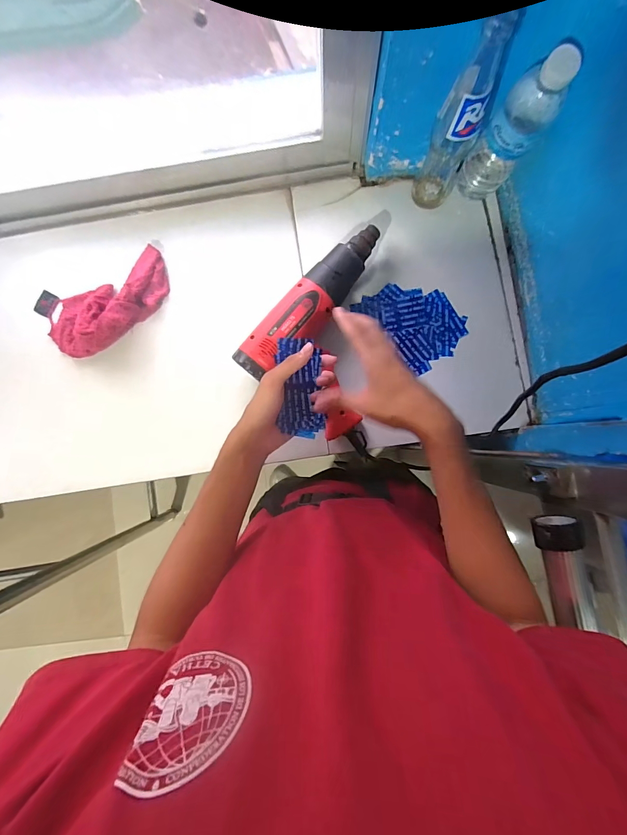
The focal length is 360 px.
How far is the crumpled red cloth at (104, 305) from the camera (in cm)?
55.2
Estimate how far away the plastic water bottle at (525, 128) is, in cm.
45.3
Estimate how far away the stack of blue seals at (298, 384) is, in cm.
44.9
